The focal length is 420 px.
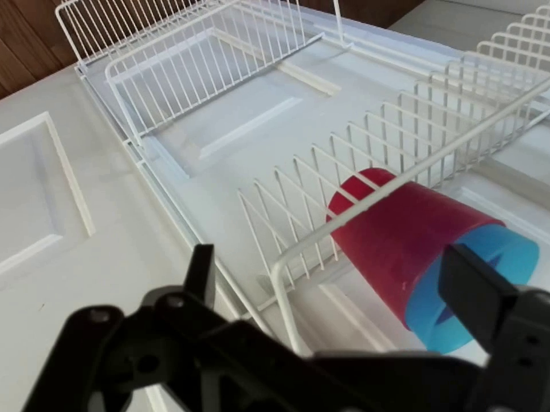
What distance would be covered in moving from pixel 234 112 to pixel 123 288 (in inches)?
10.29

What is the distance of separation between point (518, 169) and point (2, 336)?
1.476 ft

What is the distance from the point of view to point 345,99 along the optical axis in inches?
18.64

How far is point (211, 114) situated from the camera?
530 mm

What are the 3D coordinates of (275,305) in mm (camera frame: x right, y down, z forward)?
(0, 72, 305)

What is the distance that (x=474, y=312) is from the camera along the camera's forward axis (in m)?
0.140

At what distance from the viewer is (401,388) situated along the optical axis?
8.7 centimetres

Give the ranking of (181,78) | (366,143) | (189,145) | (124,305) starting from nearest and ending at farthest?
(124,305), (366,143), (189,145), (181,78)

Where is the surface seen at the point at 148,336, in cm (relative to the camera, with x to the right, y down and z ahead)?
(-3.3, 3.4, 10.9)

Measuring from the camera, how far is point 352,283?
306 millimetres

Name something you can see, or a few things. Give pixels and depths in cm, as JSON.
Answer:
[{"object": "pink cup", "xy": [396, 240], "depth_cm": 21.9}]

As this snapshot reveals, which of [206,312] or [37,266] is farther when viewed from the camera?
[37,266]

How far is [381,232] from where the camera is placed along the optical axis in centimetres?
22.8

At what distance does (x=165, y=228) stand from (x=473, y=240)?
27.6cm

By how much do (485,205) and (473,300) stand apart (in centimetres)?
20.9

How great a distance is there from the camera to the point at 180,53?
700 millimetres

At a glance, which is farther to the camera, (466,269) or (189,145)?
(189,145)

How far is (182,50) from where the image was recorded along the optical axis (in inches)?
27.77
